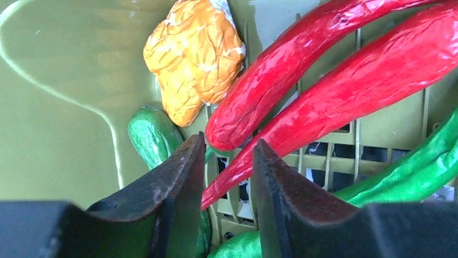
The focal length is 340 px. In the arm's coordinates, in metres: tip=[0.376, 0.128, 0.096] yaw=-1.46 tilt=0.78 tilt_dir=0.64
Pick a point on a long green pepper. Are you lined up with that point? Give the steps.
Long green pepper: at (430, 165)
Spot straight below the gripper: (258, 124)
Error right in the picture ≈ 0.082 m
Error up in the picture ≈ -0.006 m
Picture right, in the arm's axes = (cos(yaw), sin(yaw)) = (cos(-1.46), sin(-1.46)) = (0.111, -0.994)
Picture up, in the arm's axes = (-sin(yaw), cos(yaw)) = (0.994, 0.111)
Move = error right · picture right + error up · picture up = 0.082 · (0.111, -0.994) + (-0.006) · (0.994, 0.111) = (0.003, -0.082) m
New position = tip + move = (0.376, 0.128) + (0.003, -0.082) = (0.379, 0.046) m
Distance to move = √(0.003² + (-0.082)²) = 0.082 m
Lined up (within 0.02 m)? 0.082 ≥ 0.02, so no
